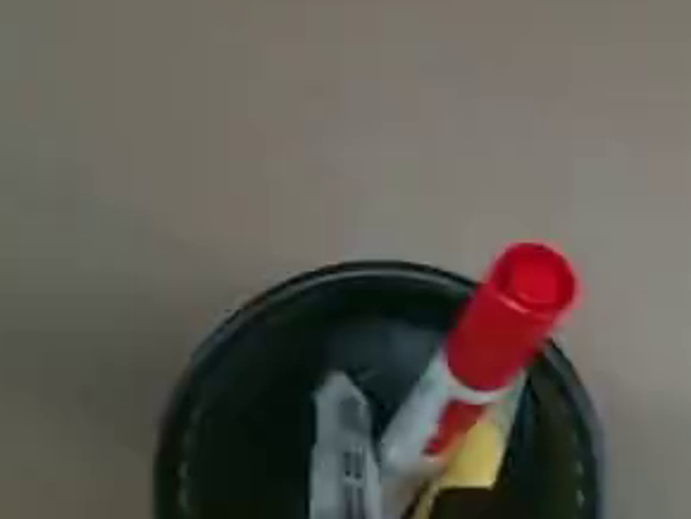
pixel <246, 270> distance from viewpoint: 11.2 inches.
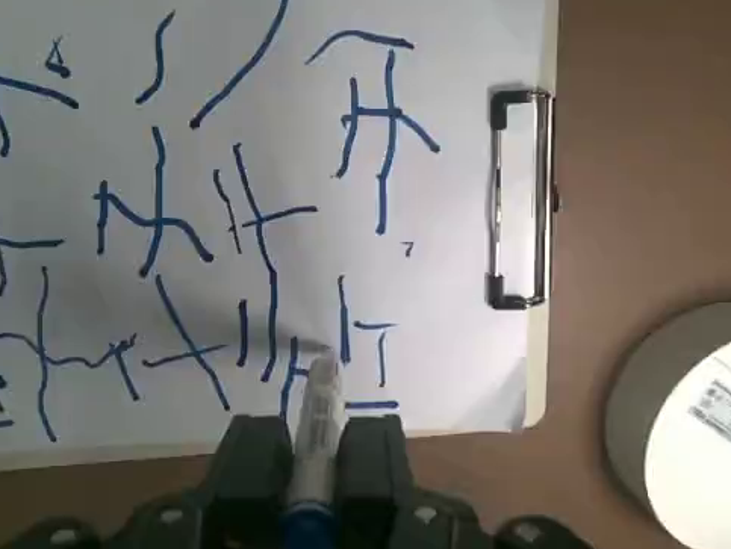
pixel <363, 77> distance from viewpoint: 9.4 inches.
